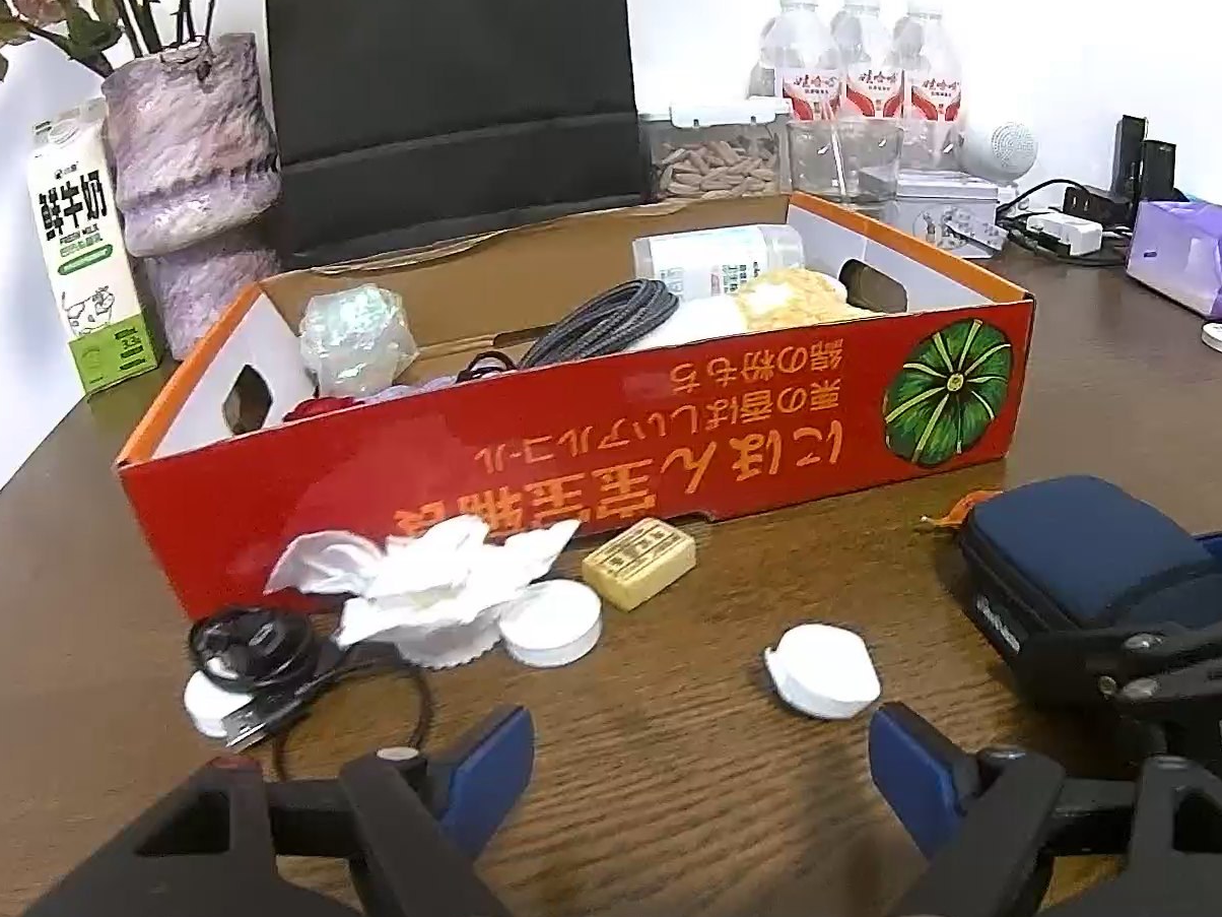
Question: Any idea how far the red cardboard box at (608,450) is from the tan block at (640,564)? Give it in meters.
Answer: 0.037 m

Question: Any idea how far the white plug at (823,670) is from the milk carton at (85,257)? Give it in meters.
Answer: 0.608 m

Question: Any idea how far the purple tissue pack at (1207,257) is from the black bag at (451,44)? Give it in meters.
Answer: 0.570 m

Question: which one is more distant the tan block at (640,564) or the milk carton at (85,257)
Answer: the milk carton

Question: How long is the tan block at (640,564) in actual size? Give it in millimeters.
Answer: 36 mm

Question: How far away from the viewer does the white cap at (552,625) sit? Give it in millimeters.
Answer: 218 mm

